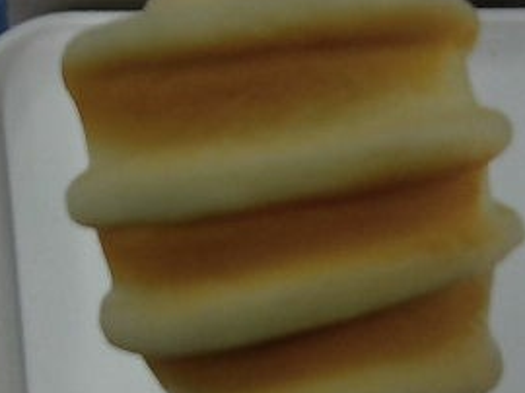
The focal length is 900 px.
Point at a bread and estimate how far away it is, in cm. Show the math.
Position in the image: (296, 216)
Opposite edges: (85, 31), (498, 356)
Apparent size = √((498 - 85)² + (356 - 31)²) = 526 px
True size ≈ 7.1 cm
Depth = focal length · true size / apparent size = 900 · 7.1 / 526 = 12.1 cm
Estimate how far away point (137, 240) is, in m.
0.12
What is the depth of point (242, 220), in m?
0.11
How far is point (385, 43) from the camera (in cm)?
11.6
